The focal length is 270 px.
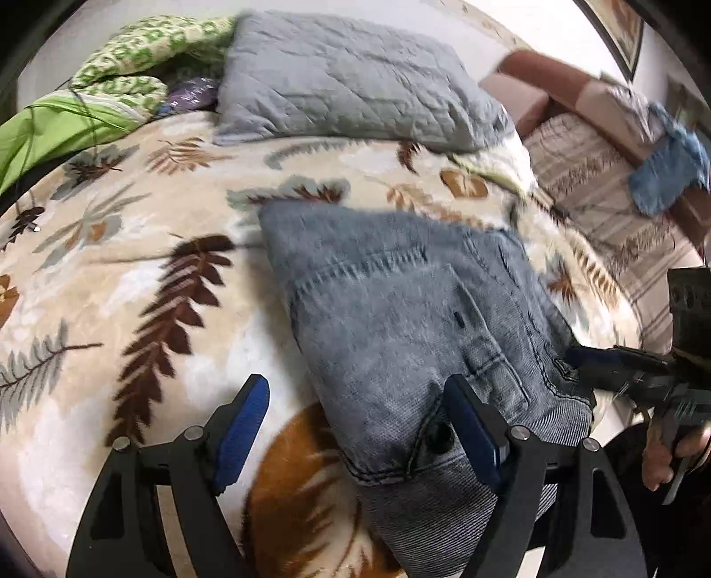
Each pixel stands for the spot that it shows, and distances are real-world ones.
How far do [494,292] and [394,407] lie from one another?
3.88 inches

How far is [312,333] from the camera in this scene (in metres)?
0.128

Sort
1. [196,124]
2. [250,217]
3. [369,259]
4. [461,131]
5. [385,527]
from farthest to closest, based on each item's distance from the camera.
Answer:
[461,131]
[196,124]
[250,217]
[369,259]
[385,527]

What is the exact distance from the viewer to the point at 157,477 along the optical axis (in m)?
0.055

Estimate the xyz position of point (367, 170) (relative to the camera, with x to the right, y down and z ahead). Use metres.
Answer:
(0.020, -0.204, 0.373)

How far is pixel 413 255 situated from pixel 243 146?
365 mm

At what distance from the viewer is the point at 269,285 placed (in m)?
0.193

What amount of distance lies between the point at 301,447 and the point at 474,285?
136 mm

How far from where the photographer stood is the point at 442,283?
152 mm

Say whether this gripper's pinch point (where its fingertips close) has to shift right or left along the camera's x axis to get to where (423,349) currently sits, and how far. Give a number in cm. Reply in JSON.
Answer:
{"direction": "right", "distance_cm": 3.3}

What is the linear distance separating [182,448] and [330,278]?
0.345 ft

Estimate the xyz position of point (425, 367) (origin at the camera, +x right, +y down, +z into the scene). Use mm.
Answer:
(33, 28, 120)

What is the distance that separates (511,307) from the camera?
0.151 meters

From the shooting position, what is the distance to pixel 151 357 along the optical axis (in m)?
0.133

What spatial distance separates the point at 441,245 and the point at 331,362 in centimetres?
10.9

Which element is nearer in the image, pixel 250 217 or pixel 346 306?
pixel 346 306

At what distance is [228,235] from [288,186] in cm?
12.0

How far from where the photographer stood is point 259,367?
15.2 centimetres

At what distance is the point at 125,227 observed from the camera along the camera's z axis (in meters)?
0.191

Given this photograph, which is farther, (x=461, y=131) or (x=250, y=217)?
(x=461, y=131)

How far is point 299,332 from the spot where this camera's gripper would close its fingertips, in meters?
0.035

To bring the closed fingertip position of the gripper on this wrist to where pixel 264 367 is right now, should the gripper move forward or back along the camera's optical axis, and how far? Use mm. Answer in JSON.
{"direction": "forward", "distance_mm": 22}

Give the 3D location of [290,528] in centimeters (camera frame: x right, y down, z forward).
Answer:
(-3.2, 11.0, 10.0)

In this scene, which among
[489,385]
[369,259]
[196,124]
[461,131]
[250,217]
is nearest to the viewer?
[489,385]

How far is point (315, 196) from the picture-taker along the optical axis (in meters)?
0.289

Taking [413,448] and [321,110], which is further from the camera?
[321,110]

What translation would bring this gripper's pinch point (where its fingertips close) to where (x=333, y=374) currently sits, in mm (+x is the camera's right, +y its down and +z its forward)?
(-9, -5, -13)
